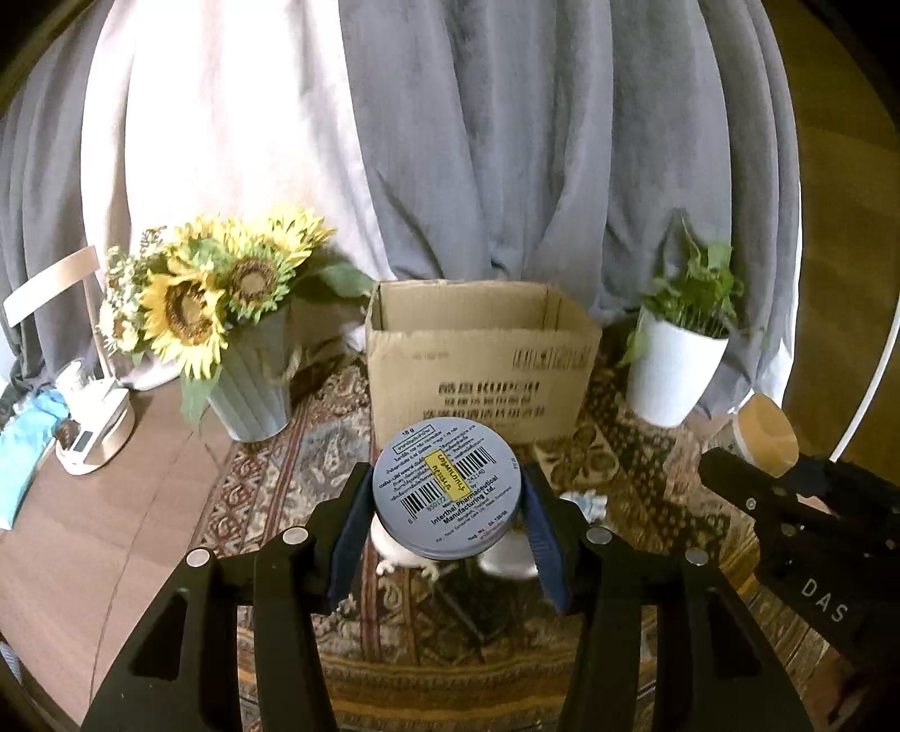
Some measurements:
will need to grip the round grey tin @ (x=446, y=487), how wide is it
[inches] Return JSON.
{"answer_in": 1.8}
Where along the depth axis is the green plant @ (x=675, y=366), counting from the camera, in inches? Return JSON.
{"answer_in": 14.4}
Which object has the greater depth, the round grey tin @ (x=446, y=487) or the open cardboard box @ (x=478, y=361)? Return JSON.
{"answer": "open cardboard box"}
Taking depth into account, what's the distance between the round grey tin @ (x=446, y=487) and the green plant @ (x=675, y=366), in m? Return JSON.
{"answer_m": 0.397}
